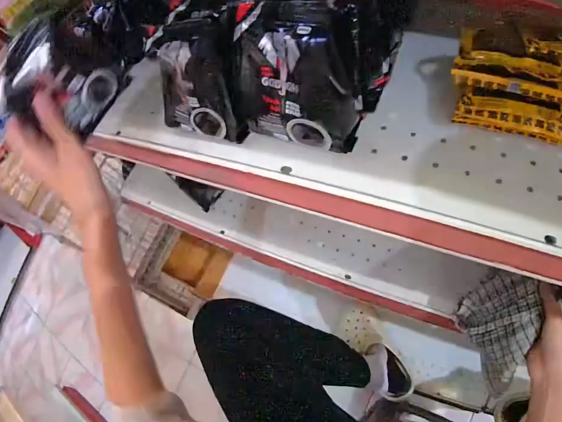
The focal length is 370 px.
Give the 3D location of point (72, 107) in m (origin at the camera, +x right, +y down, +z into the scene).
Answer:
(-0.184, -0.089, 0.274)

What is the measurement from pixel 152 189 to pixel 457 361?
2.579 feet

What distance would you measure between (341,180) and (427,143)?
0.074 metres

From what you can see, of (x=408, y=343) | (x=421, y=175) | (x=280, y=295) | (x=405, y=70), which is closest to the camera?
(x=421, y=175)

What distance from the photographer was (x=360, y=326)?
800mm

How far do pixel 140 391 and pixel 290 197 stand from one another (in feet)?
0.830

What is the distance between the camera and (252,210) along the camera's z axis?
628mm

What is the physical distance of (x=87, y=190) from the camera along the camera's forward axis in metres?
0.282

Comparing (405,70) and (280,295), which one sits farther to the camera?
(280,295)

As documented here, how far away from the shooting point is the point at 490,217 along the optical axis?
226 mm

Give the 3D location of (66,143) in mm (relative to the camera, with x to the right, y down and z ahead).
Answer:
(-186, -58, 275)

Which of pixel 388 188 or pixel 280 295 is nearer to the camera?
pixel 388 188

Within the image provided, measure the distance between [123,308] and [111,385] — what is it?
0.095m

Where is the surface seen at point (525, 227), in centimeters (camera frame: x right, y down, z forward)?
(16.8, 1.1, 21.3)

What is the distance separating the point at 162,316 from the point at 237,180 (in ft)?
3.406

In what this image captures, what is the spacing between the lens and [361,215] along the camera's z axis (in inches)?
10.78

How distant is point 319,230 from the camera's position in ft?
1.861

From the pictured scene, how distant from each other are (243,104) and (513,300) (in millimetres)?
356

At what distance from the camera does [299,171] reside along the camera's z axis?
294 millimetres

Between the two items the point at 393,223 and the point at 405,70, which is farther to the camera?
the point at 405,70

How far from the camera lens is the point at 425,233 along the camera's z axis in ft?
0.827

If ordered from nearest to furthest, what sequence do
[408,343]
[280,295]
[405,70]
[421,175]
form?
1. [421,175]
2. [405,70]
3. [408,343]
4. [280,295]

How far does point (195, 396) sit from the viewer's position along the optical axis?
101.1cm
